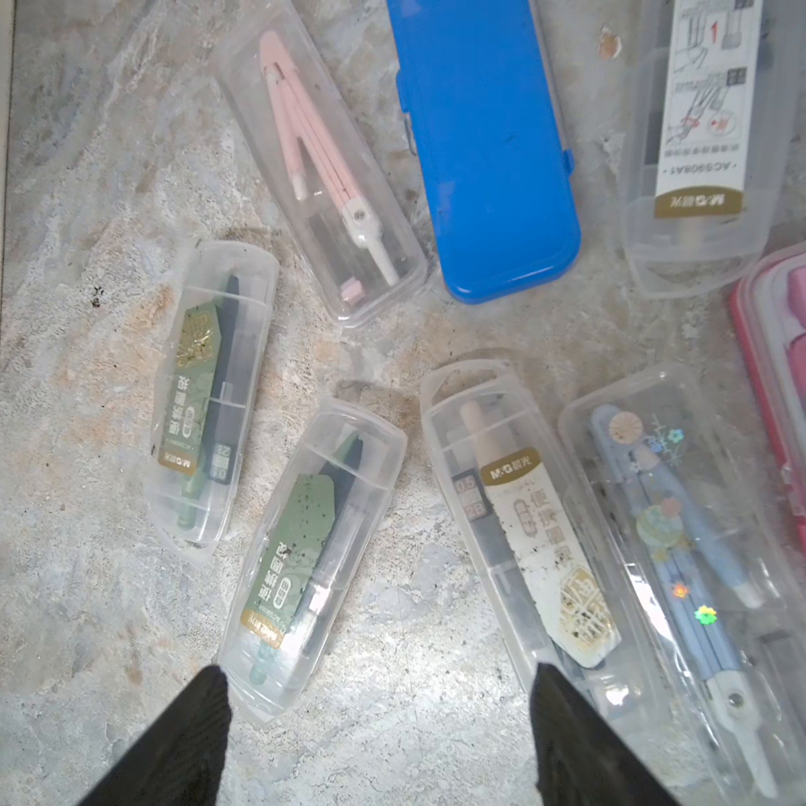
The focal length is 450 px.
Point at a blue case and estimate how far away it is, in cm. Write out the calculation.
Location: (496, 160)
Opposite edges: (418, 155), (558, 120)
Apparent size = √((558 − 418)² + (155 − 120)²) = 144 px
Real size ≈ 5.3 cm
Depth = focal length × real size / apparent size = 450 × 5.3 / 144 = 16.6 cm
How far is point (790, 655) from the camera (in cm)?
15.0
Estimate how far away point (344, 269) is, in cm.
20.6
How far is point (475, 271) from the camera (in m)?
0.175
